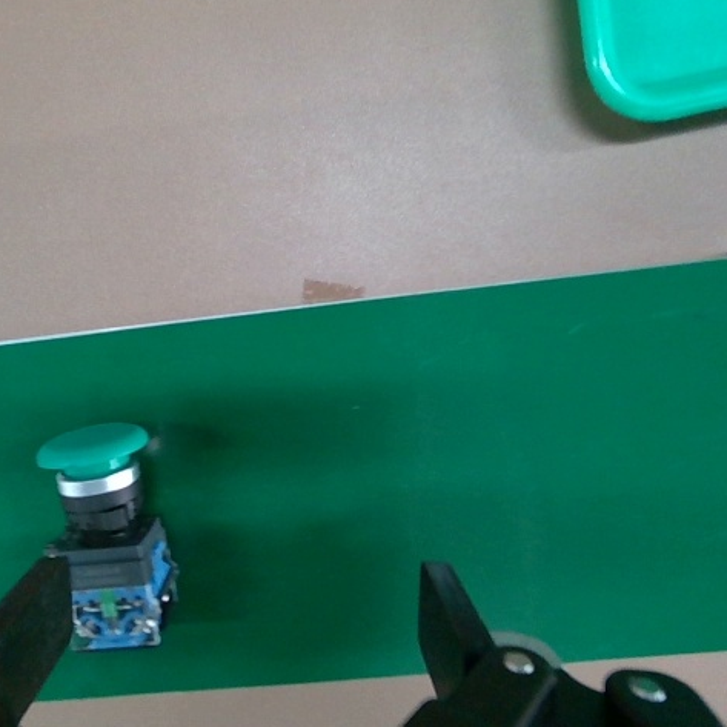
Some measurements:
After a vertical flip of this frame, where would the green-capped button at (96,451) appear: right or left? Left
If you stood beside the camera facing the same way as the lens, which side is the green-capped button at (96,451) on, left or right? Left
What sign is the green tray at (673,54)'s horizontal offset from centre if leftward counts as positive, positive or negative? Negative
